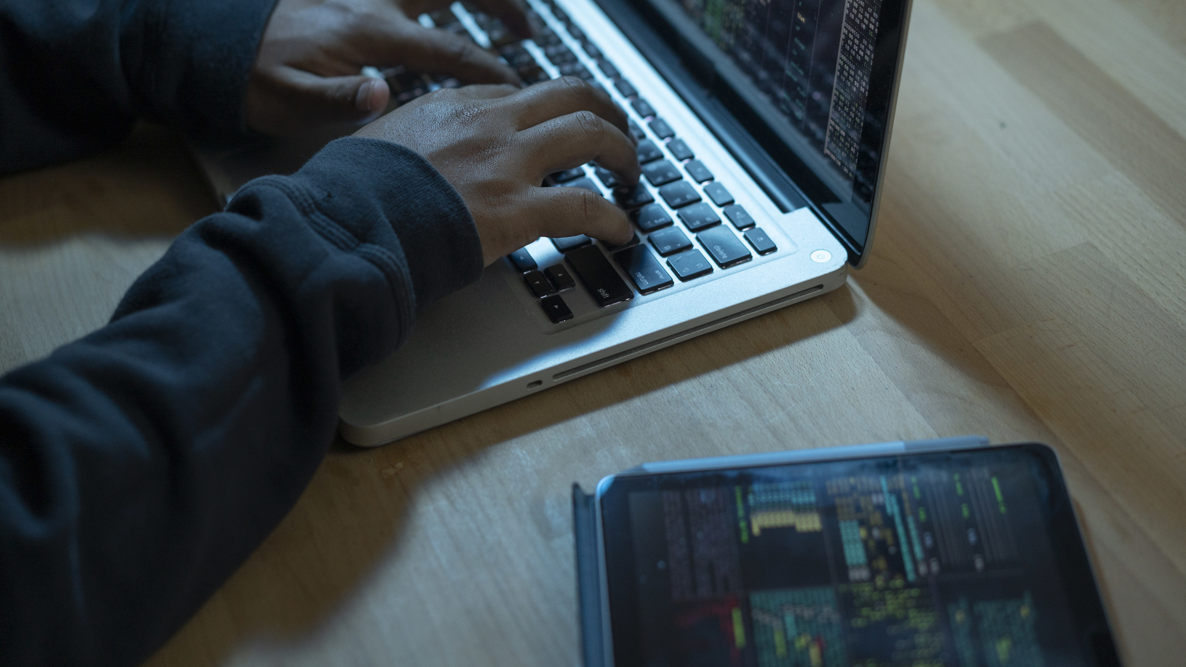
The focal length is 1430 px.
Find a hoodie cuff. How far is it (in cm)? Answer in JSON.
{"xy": [398, 210], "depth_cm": 66.1}
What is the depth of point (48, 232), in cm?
76.8
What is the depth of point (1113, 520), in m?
0.639
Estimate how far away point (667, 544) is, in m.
0.611
